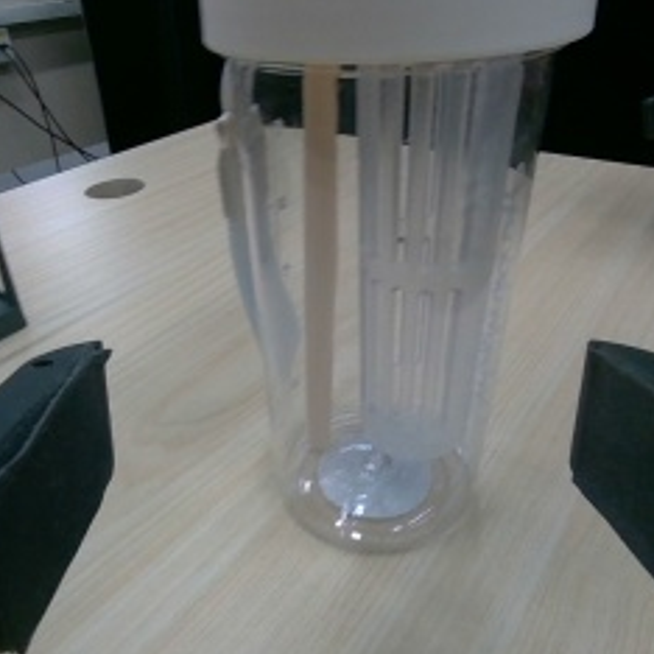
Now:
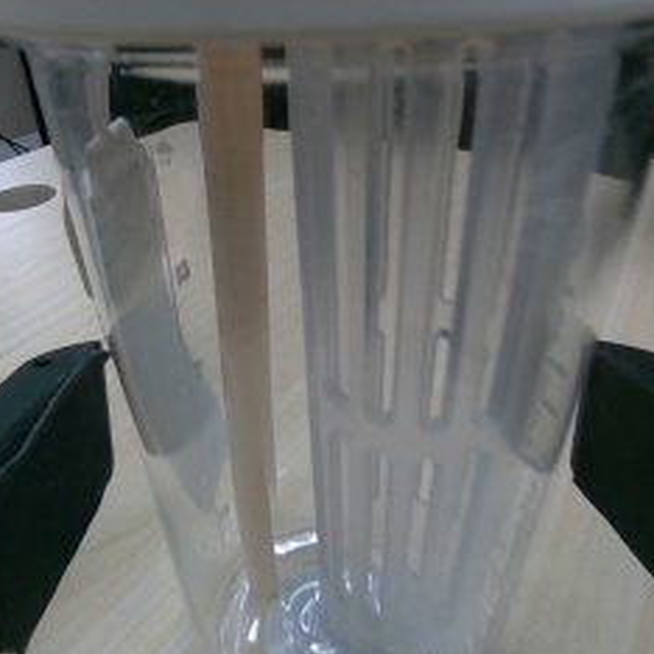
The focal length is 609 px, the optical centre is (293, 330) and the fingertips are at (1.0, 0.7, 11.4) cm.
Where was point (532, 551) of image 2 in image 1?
[515, 436]
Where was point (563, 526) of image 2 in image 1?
[541, 423]
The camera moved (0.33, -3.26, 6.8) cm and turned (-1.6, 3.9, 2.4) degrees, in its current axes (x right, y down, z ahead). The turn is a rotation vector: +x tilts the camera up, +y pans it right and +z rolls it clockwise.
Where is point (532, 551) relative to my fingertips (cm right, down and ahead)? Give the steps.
Match in image 1: (515, 436)
Lens distortion: small
Corrected for the turn = (515, 436) rotated by (1.6, -3.9, -2.4) degrees = (472, 408)
Shift in y = 408 - 551 = -143 px
Pixels from centre = 408 - 330 = 78 px
Depth = (focal length · move down - pixels from centre · move ahead) / shift = (609 · (-3.26) - 78 · 6.8) / (-143) = (-1985.34 - 530.4) / (-143) = -2515.74 / (-143) = 17.6 cm
Right of the camera = (x - centre x) · depth / focal length = (532 - 293) · 17.6 / 609 = 6.9 cm
Down from the camera = (y - centre y) · depth / focal length = (551 - 330) · 17.6 / 609 = 6.4 cm
From the fingertips = (right, down, depth) - fingertips = (6.9, 6.4, 17.6) - (1.0, 0.7, 11.4) = (5.9, 5.7, 6.2) cm
Between the fingers? no
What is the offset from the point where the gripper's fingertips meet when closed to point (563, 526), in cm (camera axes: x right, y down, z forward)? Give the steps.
Match in image 1: (541, 423)
Lens distortion: small
Corrected for the turn = (541, 423) rotated by (1.6, -3.9, -2.4) degrees = (496, 394)
Shift in y = 394 - 526 = -132 px
Pixels from centre = 394 - 330 = 64 px
Depth = (focal length · move down - pixels from centre · move ahead) / shift = (609 · (-3.26) - 64 · 6.8) / (-132) = (-1985.34 - 435.2) / (-132) = -2420.54 / (-132) = 18.3 cm
Right of the camera = (x - centre x) · depth / focal length = (563 - 293) · 18.3 / 609 = 8.1 cm
Down from the camera = (y - centre y) · depth / focal length = (526 - 330) · 18.3 / 609 = 5.9 cm
From the fingertips = (right, down, depth) - fingertips = (8.1, 5.9, 18.3) - (1.0, 0.7, 11.4) = (7.1, 5.2, 6.9) cm
Between the fingers? no
